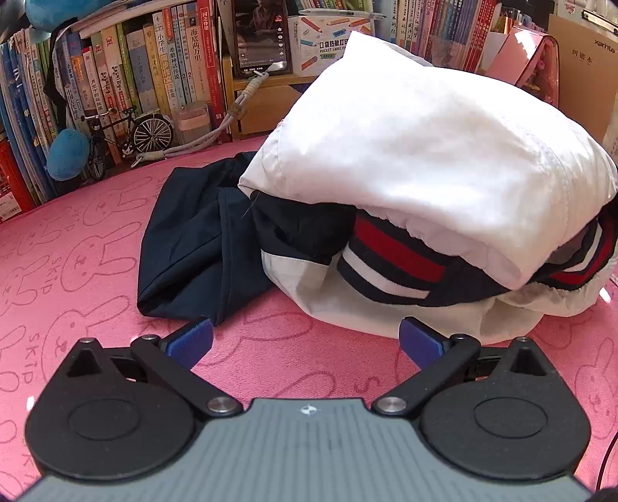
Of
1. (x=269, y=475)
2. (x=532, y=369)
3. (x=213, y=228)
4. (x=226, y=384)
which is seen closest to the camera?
(x=269, y=475)

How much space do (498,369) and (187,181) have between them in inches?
11.47

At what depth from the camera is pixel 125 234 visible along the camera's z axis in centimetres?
25.9

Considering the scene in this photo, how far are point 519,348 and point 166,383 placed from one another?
0.110 metres

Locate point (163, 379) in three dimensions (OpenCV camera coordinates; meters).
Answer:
(-0.039, 0.035, 0.066)

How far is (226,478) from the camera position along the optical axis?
0.122 feet

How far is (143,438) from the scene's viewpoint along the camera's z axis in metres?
0.042

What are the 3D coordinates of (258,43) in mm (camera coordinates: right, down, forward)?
(-72, -299, 334)

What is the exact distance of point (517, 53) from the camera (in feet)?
0.933

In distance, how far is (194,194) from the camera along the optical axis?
0.255m

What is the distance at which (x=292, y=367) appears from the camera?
6.80 inches

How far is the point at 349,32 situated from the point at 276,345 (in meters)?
0.409

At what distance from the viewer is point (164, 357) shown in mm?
77

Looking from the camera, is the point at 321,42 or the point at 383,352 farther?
the point at 321,42

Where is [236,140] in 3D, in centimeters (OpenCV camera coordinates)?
(-10.6, -16.3, 40.0)

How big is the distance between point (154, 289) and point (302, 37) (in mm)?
355

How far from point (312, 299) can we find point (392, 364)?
69mm

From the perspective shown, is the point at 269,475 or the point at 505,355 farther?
the point at 505,355

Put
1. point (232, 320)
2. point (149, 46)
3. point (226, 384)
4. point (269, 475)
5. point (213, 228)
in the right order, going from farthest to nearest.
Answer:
point (149, 46), point (213, 228), point (232, 320), point (226, 384), point (269, 475)

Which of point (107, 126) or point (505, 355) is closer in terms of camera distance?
point (505, 355)

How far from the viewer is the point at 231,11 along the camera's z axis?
0.300 meters

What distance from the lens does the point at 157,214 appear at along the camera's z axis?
0.785ft

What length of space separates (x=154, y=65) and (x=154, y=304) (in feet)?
1.167
